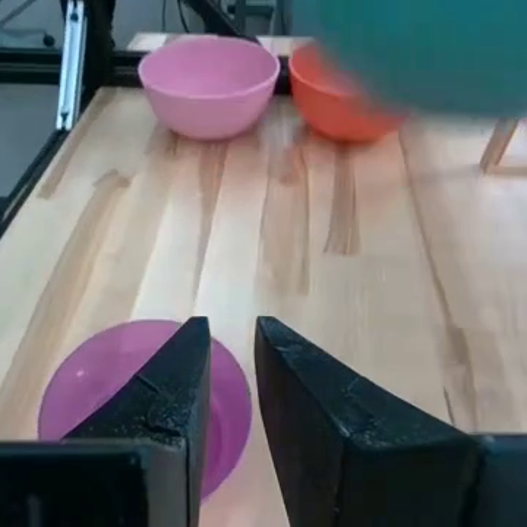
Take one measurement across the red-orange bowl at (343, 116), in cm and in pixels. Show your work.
True size ~ 12.7 cm
Edge pixels: (288, 65), (376, 138)
Apparent size = sqrt((376 - 288)**2 + (138 - 65)**2) = 114 px
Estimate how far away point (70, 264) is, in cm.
40.6
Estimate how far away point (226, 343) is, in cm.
34.5
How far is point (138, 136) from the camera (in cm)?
54.9
